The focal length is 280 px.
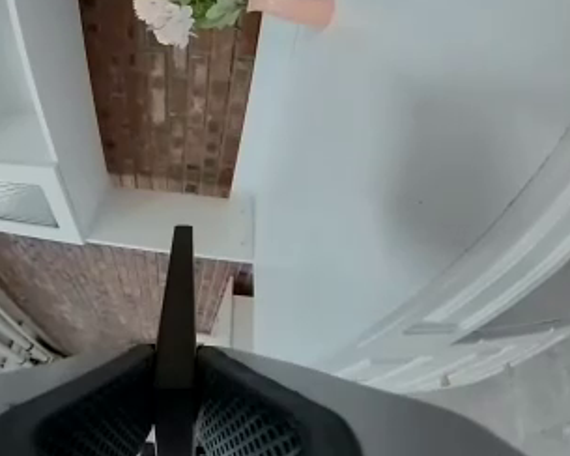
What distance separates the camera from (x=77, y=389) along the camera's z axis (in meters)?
0.056

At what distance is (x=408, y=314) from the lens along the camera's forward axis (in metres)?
0.271

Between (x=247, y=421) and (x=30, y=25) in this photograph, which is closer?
(x=247, y=421)

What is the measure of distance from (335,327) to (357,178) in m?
0.185

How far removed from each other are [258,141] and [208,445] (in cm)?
76.2

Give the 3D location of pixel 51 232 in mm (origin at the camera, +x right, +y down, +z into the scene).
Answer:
(-653, 22, 622)

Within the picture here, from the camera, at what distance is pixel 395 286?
0.914 ft

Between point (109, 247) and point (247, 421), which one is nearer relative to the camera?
point (247, 421)

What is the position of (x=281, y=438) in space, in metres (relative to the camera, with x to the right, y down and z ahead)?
(0.003, 0.054, 0.067)

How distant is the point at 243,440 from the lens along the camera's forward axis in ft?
0.260

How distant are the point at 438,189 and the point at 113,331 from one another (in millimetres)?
2638

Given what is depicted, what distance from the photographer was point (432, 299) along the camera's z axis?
255 millimetres

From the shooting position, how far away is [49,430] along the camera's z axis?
4.2 centimetres

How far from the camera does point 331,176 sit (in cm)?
42.2

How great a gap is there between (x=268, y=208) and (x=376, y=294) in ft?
1.580

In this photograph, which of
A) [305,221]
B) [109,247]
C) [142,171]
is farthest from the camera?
[109,247]

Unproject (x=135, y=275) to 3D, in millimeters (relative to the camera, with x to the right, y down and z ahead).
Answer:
(-808, 281, 1411)

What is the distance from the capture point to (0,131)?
1.540 feet

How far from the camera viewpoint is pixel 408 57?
0.259 m

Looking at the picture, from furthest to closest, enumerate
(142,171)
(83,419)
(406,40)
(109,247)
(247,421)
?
(109,247), (142,171), (406,40), (247,421), (83,419)

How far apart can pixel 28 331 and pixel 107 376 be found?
3477 millimetres

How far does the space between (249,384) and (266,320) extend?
22.94 inches

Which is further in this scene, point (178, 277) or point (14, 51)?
point (14, 51)
